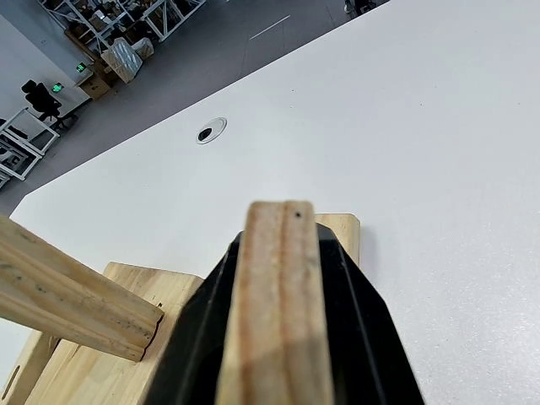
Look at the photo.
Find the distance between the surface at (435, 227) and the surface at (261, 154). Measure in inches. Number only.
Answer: 8.2
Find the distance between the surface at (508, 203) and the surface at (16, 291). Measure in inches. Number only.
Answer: 11.4
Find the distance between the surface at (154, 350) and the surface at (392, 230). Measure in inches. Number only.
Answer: 7.6
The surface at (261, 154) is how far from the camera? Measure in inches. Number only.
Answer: 12.4
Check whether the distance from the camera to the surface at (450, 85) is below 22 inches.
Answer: Yes.
